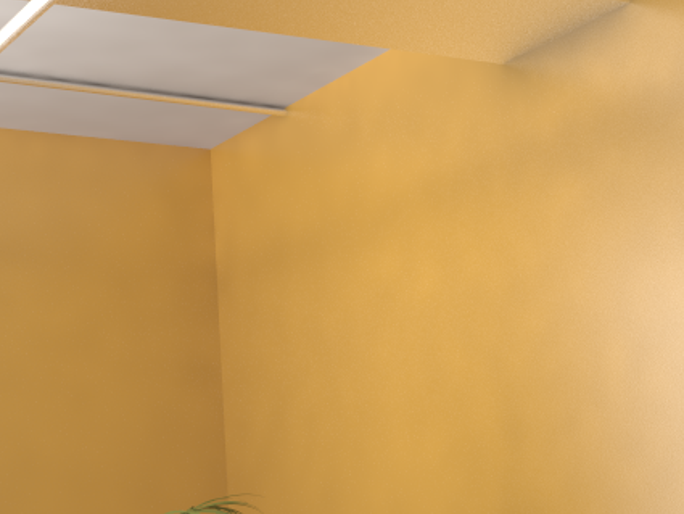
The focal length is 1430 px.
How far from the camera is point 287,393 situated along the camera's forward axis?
9295 mm

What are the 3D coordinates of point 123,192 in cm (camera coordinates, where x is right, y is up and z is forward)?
(-149, 44, 997)

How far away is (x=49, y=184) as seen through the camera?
9.71 meters

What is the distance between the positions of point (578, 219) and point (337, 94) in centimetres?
247

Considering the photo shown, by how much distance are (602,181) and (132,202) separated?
4.19 m

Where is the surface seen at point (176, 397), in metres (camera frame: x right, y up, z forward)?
(-1.12, -0.96, 9.88)

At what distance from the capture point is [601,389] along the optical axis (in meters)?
6.72

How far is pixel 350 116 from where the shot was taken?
879 centimetres

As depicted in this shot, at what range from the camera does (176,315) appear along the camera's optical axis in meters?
10.00

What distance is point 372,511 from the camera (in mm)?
8374

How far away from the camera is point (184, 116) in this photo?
957 cm

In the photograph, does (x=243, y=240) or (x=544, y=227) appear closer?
(x=544, y=227)

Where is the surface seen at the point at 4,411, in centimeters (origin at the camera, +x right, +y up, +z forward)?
(-213, -98, 925)

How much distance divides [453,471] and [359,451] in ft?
3.12

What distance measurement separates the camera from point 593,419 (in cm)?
676

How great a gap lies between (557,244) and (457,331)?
94 cm

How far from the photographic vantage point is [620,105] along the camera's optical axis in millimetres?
6701

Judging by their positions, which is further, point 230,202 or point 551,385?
point 230,202

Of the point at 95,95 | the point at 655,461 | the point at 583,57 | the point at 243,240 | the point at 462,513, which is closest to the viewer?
the point at 655,461

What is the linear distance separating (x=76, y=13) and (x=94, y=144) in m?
2.36

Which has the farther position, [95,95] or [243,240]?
[243,240]

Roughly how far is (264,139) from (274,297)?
1.08 meters

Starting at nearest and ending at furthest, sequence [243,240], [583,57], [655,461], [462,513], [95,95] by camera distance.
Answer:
[655,461], [583,57], [462,513], [95,95], [243,240]
